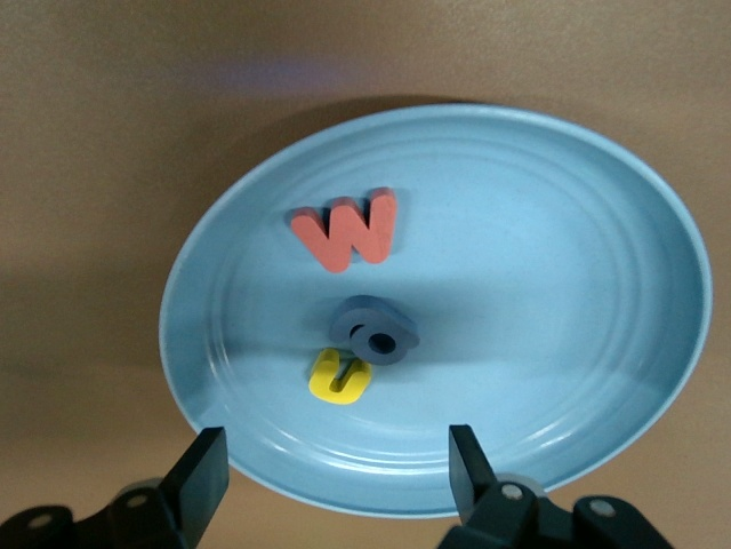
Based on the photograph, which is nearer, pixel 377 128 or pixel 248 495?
pixel 377 128

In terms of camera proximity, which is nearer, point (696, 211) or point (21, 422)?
point (696, 211)

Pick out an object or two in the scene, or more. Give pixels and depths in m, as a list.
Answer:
- small yellow letter (344, 381): 0.188 m
- dark blue letter (374, 332): 0.171 m

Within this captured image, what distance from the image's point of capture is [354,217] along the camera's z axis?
5.74 inches

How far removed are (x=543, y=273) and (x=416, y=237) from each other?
0.170 ft

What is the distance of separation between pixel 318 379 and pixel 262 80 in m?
0.116

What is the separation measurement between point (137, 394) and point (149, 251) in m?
0.081

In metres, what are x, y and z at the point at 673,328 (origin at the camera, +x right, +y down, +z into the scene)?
(0.114, 0.019, 0.163)

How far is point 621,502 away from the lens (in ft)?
0.326

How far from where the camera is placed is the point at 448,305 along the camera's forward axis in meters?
0.176

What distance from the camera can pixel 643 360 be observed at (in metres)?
0.177

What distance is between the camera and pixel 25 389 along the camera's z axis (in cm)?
20.2

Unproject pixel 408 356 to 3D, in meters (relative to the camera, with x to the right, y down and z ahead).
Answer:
(0.017, 0.034, 0.190)

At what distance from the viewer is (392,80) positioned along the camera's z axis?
0.433 feet

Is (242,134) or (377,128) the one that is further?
(242,134)

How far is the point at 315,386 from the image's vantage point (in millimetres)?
187

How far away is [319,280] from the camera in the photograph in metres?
0.168

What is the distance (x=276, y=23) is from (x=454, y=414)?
0.574ft
